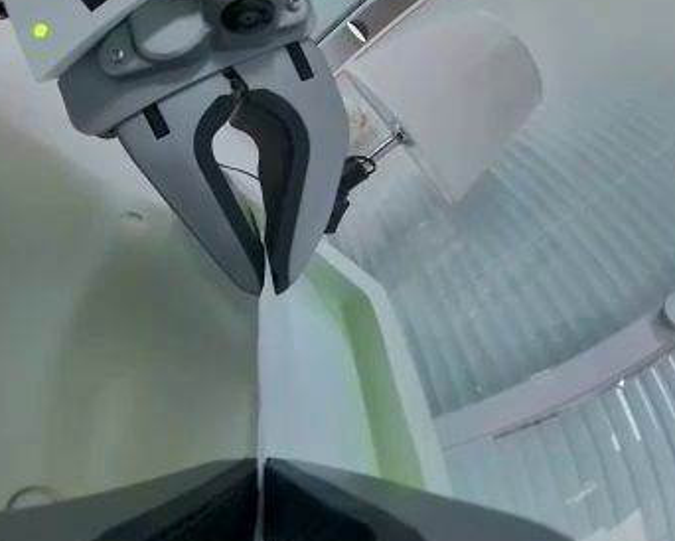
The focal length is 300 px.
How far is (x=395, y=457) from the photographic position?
195mm

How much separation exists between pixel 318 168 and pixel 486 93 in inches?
8.93

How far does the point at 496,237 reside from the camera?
13.60 inches

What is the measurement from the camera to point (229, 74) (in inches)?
4.14

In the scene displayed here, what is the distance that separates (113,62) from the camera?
0.260ft

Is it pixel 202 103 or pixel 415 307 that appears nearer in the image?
pixel 202 103

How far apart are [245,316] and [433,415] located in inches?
8.78

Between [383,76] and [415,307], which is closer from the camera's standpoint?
[383,76]

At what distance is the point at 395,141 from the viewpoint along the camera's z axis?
0.33 meters

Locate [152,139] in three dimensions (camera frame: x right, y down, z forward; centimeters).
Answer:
(-6.8, -5.4, 9.8)

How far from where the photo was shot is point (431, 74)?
0.25 meters

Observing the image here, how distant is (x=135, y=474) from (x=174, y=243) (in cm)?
14.2

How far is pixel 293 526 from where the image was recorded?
0.07 metres

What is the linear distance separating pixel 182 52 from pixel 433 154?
222 millimetres

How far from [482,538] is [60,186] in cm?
23.5

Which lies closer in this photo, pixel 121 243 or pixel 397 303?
pixel 121 243

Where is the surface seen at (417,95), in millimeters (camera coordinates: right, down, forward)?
(72, -147, 246)

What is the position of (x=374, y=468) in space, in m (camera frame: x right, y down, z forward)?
(0.034, 0.147, 0.200)

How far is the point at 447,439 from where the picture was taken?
0.26 meters

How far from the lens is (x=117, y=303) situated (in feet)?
0.42

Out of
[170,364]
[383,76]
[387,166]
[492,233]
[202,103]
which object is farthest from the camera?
[387,166]

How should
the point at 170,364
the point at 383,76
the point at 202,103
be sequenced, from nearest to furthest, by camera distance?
the point at 202,103
the point at 170,364
the point at 383,76
